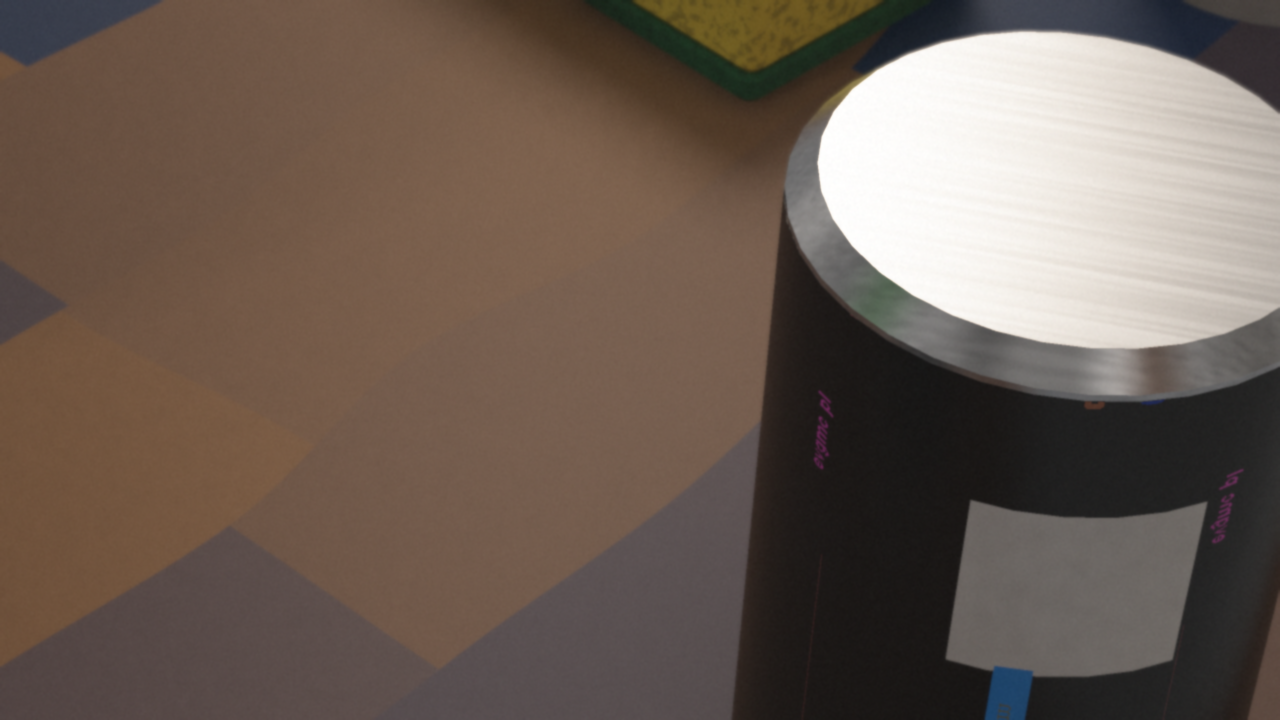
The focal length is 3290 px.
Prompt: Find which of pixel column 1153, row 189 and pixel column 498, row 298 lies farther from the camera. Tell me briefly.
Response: Probably pixel column 498, row 298.

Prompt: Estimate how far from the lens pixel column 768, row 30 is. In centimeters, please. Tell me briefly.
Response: Approximately 60.6 cm.

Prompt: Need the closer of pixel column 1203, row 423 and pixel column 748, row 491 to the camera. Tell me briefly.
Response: That's pixel column 1203, row 423.

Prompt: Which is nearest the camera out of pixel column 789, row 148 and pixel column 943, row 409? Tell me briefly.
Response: Pretty sure it's pixel column 943, row 409.

